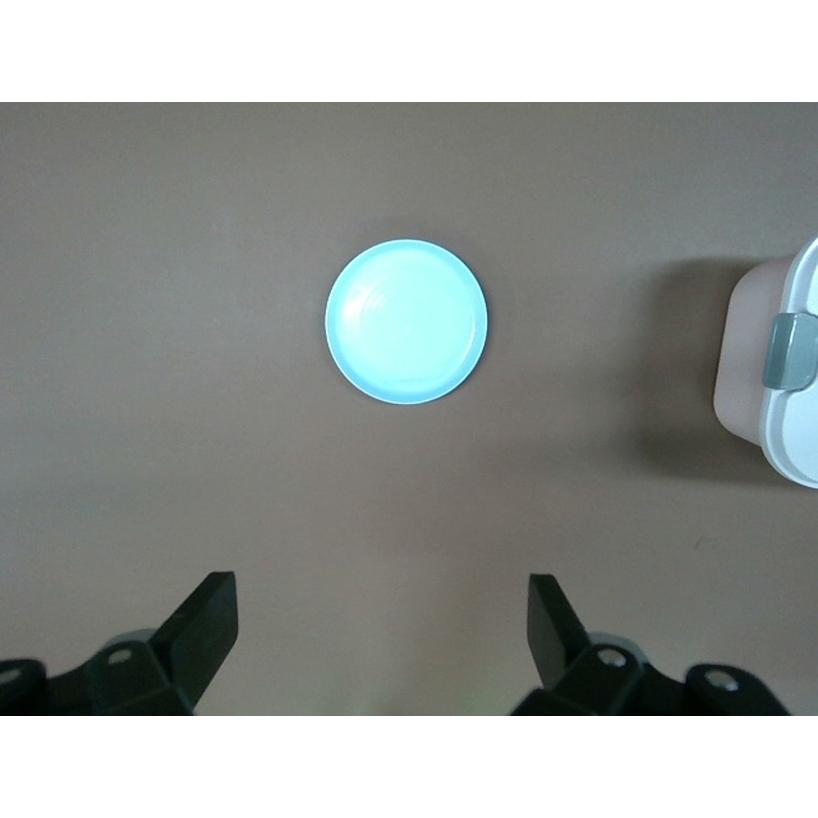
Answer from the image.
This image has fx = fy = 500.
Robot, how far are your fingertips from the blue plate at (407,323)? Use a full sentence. The distance from the fingertips to the blue plate at (407,323) is 445 mm.
